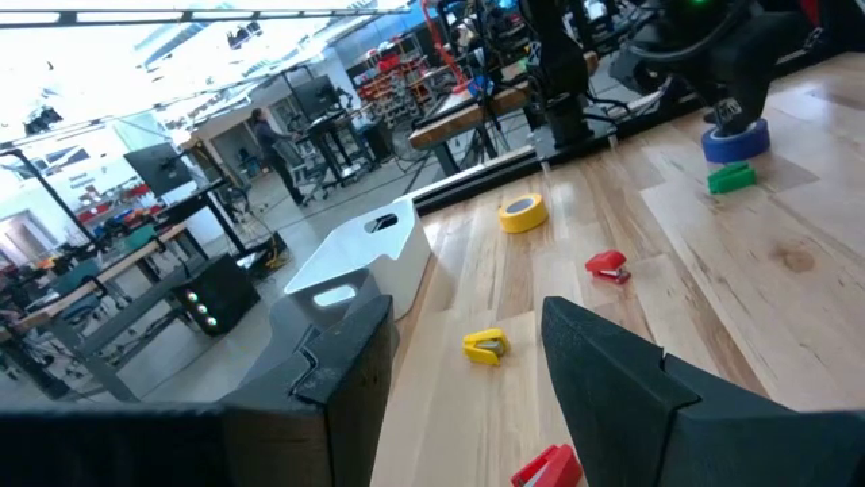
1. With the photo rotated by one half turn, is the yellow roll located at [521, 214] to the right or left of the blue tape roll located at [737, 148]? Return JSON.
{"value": "right"}
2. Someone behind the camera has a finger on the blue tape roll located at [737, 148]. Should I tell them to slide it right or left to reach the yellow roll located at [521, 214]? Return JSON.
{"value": "left"}
